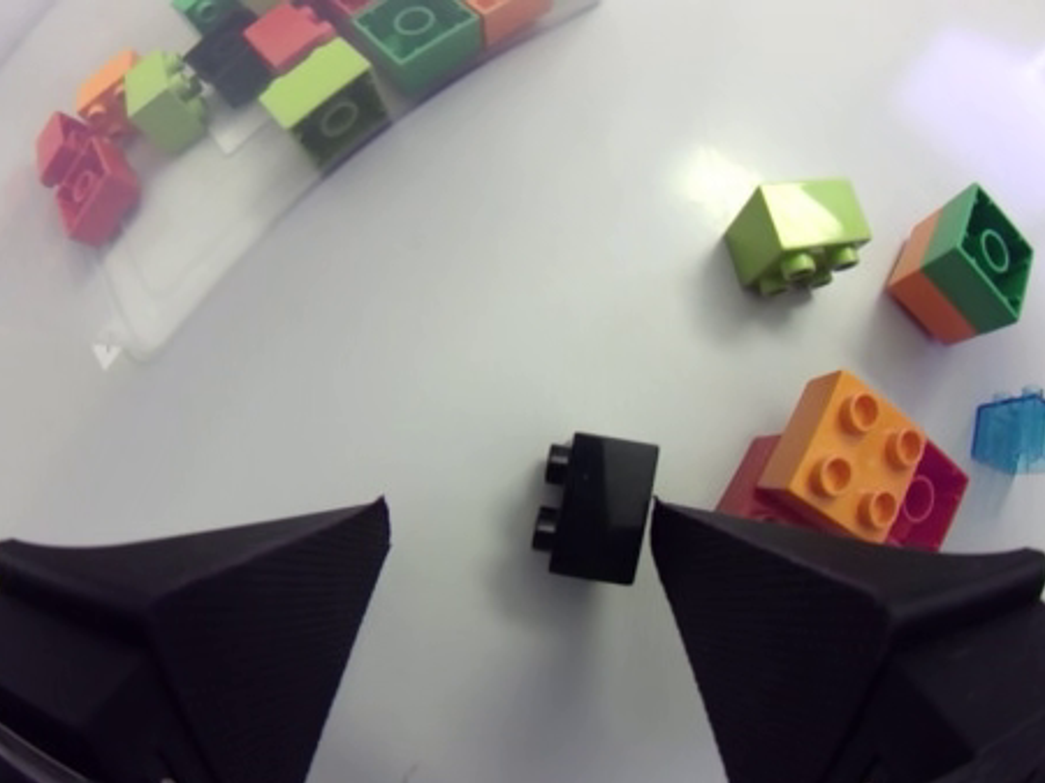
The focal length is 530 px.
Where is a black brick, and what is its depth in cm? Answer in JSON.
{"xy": [596, 503], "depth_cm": 10.3}
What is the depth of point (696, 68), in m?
0.160
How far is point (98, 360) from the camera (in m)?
0.156
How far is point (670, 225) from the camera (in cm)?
15.0
